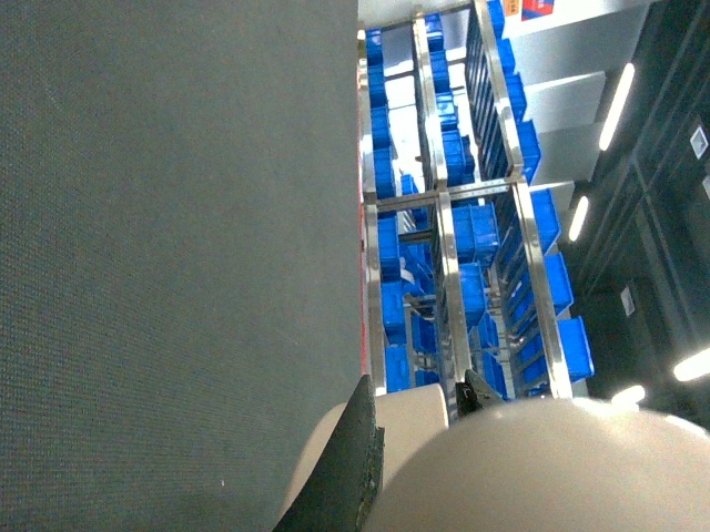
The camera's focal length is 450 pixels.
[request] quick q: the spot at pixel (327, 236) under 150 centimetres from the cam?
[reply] yes
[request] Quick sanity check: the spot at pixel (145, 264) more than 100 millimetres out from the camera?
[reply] yes
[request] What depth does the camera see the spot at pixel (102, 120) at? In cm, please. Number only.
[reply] 26.0
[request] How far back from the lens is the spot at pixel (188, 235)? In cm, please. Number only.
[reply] 33.0
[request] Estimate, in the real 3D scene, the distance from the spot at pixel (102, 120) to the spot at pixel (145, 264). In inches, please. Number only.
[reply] 3.5
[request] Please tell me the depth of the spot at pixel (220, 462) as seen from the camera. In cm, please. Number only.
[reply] 33.9
